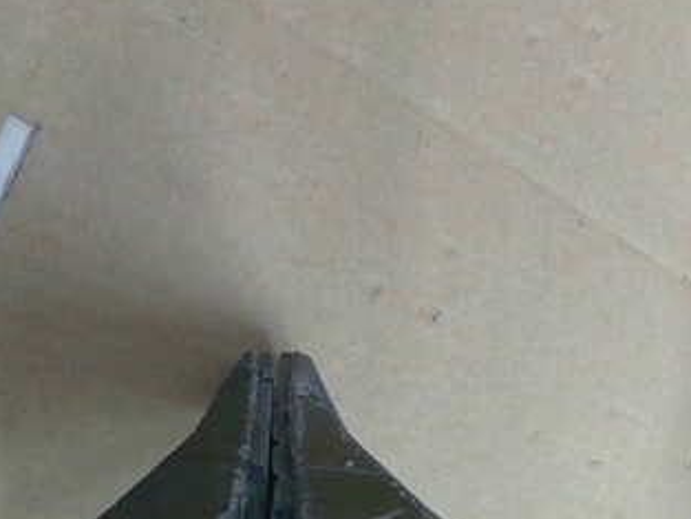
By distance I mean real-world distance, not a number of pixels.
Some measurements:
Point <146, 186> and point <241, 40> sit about 25 mm from each other.
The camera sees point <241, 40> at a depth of 136 mm.
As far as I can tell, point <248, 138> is 141 mm from the camera.
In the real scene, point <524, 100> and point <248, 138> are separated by 53 mm, point to point.
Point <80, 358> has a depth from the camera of 135 mm.
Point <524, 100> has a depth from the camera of 167 mm.
